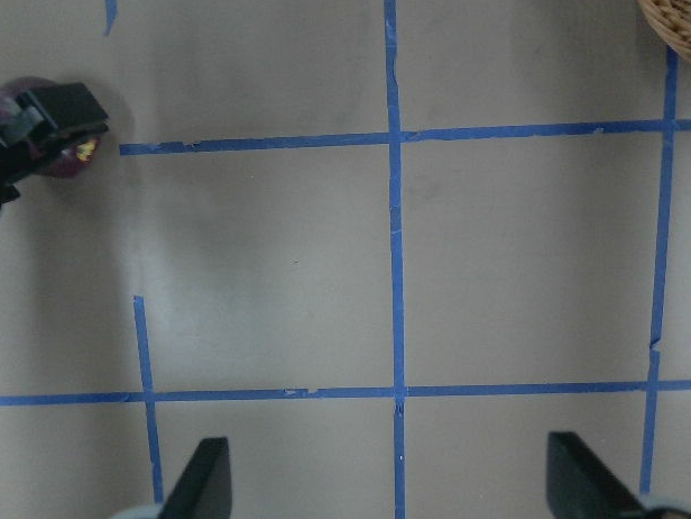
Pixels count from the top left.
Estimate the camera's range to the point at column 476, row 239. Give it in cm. 47.1cm
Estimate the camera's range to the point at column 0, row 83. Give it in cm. 46.7cm
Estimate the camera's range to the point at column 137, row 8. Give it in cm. 45.0cm
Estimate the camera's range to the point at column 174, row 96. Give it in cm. 46.1cm
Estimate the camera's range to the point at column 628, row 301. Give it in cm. 47.5cm
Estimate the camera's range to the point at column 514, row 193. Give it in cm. 46.3cm
